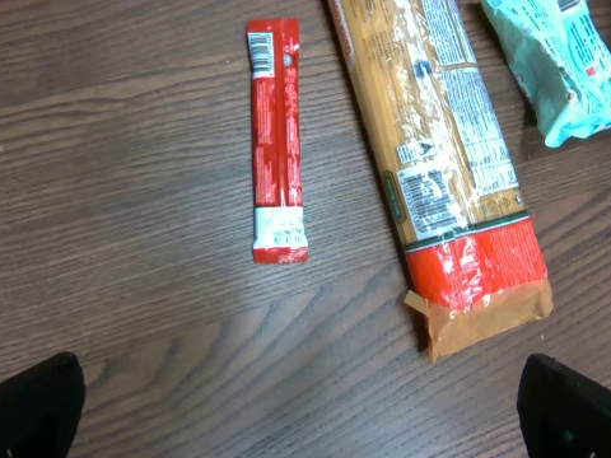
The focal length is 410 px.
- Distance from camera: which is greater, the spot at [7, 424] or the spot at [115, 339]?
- Checking the spot at [7, 424] against the spot at [115, 339], the farther from the camera turns out to be the spot at [115, 339].
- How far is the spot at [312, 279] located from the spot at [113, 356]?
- The direct distance between the spot at [312, 279] and the spot at [113, 356] works out to 4.9 inches.
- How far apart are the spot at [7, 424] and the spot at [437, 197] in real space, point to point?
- Straight-line distance, the spot at [7, 424] to the spot at [437, 197]: 9.0 inches.
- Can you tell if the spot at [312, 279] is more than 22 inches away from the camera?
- no
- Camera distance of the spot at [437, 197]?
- The spot at [437, 197] appears at a camera distance of 9.8 inches.
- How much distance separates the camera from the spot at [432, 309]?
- Looking through the camera, the spot at [432, 309] is about 9.8 inches away.
